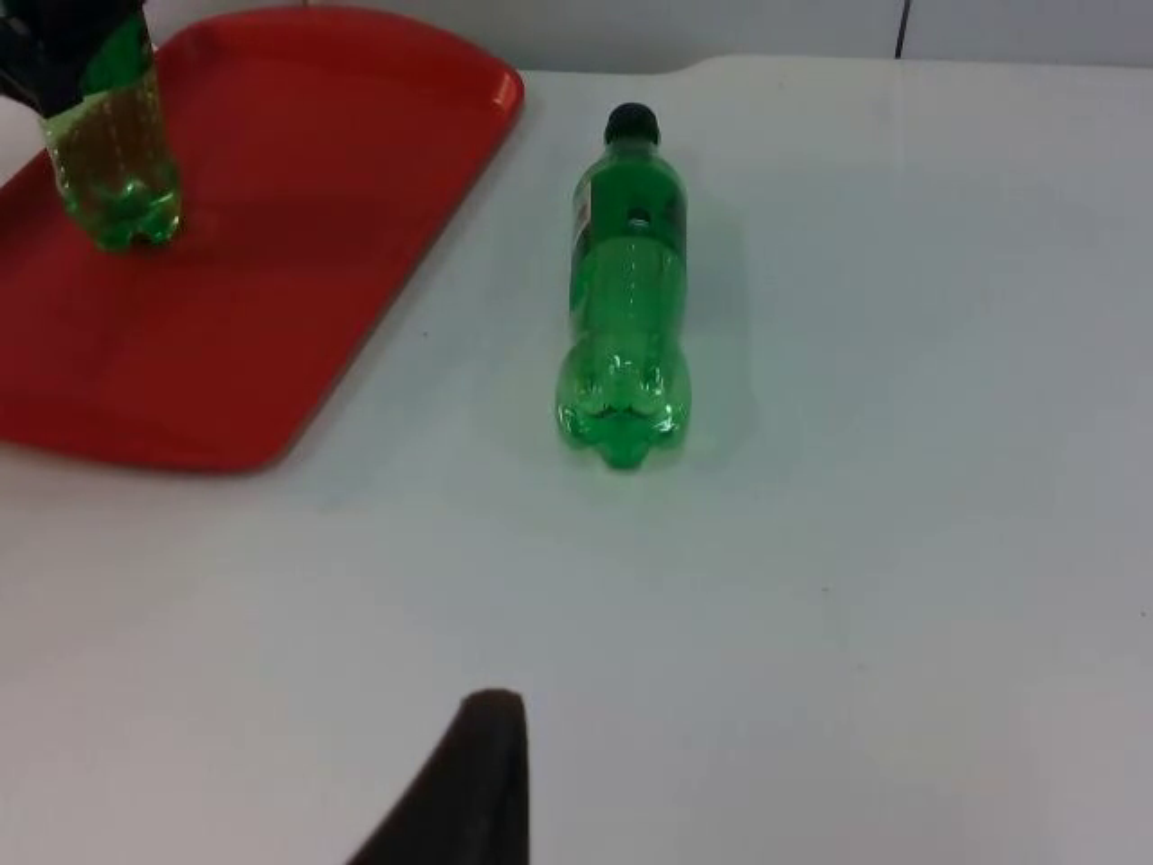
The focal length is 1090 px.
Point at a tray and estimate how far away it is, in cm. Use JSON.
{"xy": [334, 134], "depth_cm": 68.9}
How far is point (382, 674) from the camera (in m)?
0.442
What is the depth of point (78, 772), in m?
0.422
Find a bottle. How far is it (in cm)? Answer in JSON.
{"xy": [622, 388], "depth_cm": 47.5}
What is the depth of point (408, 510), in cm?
49.6
